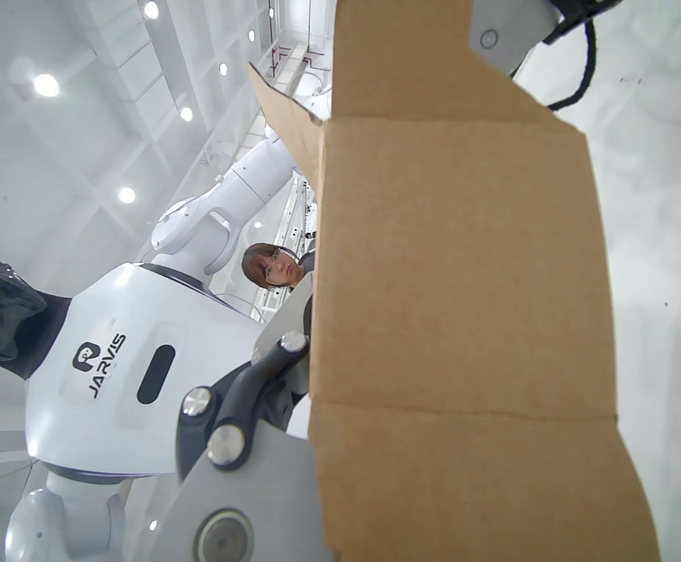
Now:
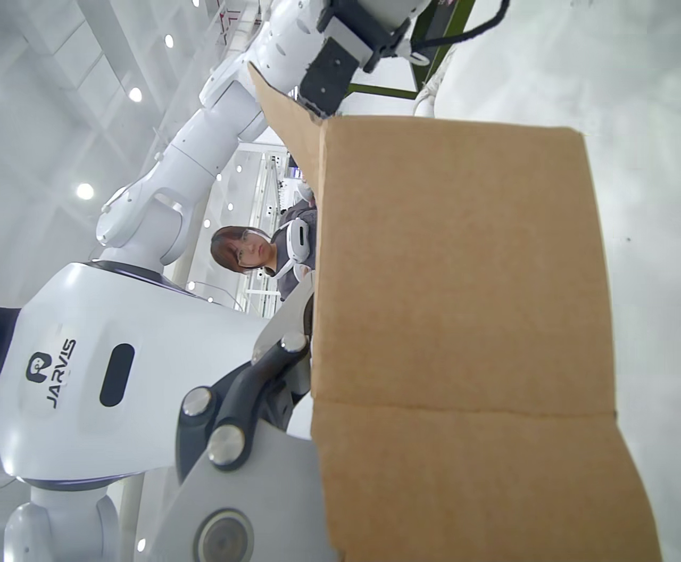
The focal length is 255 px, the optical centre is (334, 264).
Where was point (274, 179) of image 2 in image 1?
[303, 203]
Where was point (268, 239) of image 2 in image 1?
[296, 260]
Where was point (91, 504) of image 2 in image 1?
[103, 499]
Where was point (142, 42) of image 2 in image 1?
[199, 68]
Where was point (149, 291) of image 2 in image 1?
[193, 297]
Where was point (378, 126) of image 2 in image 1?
moved
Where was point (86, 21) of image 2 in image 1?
[151, 42]
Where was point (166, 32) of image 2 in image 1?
[222, 61]
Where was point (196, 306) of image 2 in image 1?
[233, 317]
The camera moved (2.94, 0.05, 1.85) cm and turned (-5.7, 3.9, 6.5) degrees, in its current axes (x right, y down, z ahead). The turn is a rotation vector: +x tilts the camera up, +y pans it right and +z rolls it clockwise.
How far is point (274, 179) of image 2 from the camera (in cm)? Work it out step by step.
Match in image 1: (303, 203)
Lens distortion: small
With the camera's turn undone = (303, 203) rotated by (5.7, -3.9, -6.5) degrees = (276, 180)
Shift in x = 276 - 274 = 2 px, too small to triangulate
Estimated depth: about 541.0 cm
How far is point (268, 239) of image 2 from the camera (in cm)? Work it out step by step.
Match in image 1: (296, 260)
Lens distortion: small
With the camera's turn undone = (296, 260) rotated by (5.7, -3.9, -6.5) degrees = (276, 240)
Shift in x = 276 - 268 = 8 px, too small to triangulate
Estimated depth: about 95.2 cm
